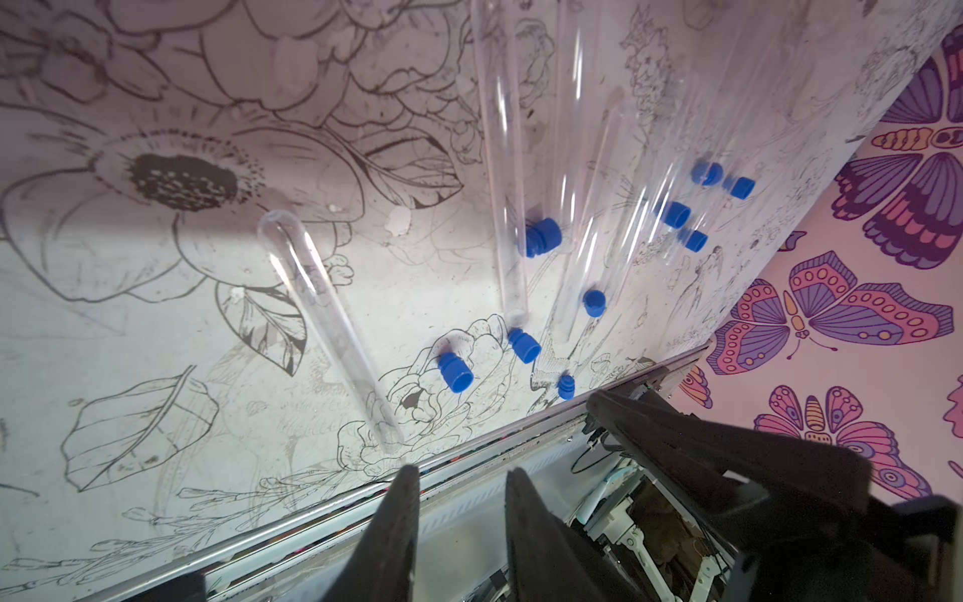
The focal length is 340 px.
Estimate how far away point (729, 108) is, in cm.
22.9
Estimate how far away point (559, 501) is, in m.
0.66
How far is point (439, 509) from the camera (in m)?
0.33
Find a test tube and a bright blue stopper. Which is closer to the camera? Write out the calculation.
Test tube: at (282, 235), depth ≈ 11.4 cm
Bright blue stopper: at (456, 372), depth ≈ 19.1 cm
Depths: 11.4 < 19.1
Closer: test tube
